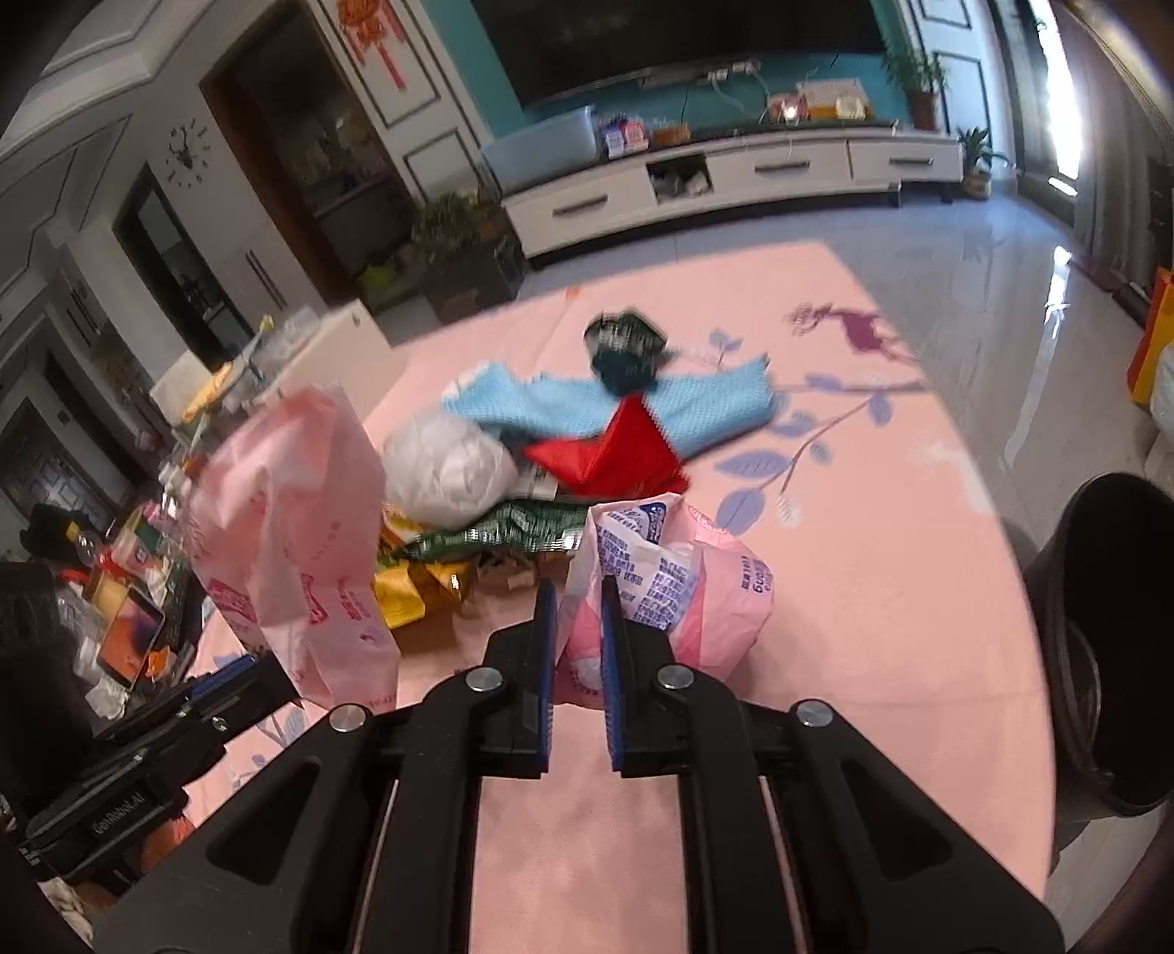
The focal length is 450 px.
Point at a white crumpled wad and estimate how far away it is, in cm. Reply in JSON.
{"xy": [448, 467], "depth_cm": 21.9}
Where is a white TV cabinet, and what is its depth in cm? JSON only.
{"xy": [734, 177], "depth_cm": 140.7}
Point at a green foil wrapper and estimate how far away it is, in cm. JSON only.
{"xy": [514, 533], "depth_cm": 22.8}
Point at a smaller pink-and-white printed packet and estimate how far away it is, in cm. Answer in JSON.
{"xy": [661, 573], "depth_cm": 11.7}
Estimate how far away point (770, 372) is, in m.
0.319
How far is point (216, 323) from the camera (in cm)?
270.6
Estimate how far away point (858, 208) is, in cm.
136.1
